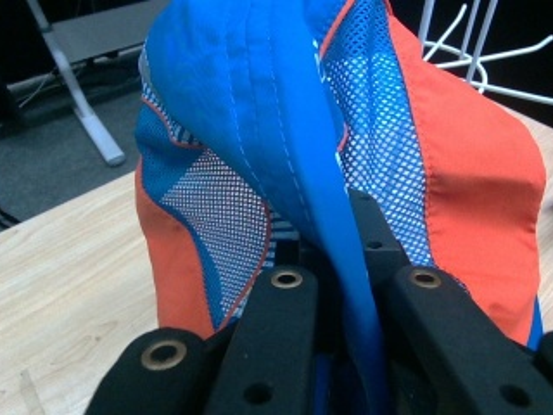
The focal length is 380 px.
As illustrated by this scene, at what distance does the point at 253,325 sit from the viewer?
6.2cm

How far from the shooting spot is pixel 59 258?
421 millimetres

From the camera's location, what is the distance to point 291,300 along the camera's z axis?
0.069 meters

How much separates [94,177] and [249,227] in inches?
56.62

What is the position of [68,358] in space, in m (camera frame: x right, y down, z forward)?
(-0.186, 0.135, 0.345)

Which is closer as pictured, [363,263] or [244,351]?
[244,351]

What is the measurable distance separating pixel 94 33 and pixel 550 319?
5.601 ft

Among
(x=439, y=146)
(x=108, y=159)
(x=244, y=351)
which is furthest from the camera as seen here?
(x=108, y=159)

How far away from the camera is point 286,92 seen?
0.288 feet

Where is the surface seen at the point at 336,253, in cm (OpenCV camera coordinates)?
(1.3, 1.0, 8.1)

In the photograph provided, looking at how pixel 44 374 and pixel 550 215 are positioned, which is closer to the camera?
pixel 44 374

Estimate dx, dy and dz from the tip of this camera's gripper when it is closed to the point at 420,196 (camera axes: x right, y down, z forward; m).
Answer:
(0.036, -0.012, 0.022)

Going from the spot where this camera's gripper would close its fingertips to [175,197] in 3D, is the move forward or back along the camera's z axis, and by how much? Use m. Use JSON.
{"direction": "forward", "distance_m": 0.037}

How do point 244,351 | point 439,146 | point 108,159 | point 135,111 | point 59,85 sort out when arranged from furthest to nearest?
1. point 59,85
2. point 135,111
3. point 108,159
4. point 439,146
5. point 244,351

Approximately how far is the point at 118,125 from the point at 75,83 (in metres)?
0.218

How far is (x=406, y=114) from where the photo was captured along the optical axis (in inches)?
5.56

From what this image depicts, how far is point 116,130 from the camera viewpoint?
159.4 cm

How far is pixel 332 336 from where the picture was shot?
8.5 cm

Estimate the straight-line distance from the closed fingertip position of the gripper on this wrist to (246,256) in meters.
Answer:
0.030

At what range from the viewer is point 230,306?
0.128 m

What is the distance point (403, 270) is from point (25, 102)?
205.7 cm

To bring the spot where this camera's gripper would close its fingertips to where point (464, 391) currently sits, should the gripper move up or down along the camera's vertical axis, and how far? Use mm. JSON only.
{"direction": "down", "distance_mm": 16}

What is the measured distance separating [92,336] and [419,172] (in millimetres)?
342

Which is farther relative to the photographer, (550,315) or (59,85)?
(59,85)

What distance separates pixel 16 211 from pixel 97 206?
41.47 inches

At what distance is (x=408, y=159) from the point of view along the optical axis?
0.446 feet

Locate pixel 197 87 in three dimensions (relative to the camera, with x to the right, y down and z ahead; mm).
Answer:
(-21, -32, 103)
